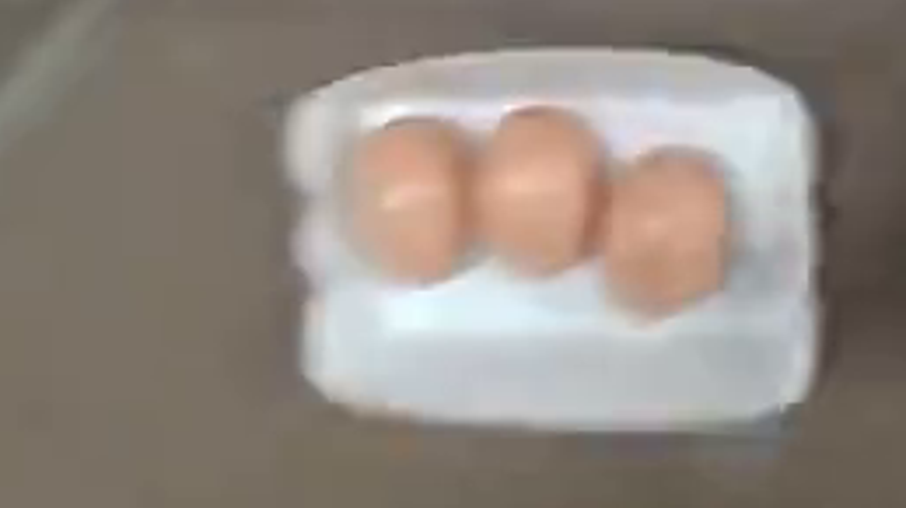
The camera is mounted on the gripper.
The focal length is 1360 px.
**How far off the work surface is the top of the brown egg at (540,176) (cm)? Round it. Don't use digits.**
Three centimetres

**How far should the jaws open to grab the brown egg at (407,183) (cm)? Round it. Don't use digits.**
Four centimetres

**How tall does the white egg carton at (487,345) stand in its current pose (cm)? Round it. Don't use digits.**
Three centimetres

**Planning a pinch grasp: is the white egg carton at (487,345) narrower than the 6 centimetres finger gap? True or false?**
False

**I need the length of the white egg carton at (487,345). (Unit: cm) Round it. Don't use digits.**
Eighteen centimetres

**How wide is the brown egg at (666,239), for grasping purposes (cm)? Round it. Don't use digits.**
Four centimetres

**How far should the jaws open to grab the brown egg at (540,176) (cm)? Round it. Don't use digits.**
Four centimetres

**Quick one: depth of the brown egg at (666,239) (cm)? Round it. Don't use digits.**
Forty-four centimetres

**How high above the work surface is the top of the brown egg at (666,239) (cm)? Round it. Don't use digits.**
Four centimetres

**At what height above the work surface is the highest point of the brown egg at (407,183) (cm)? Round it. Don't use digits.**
Three centimetres

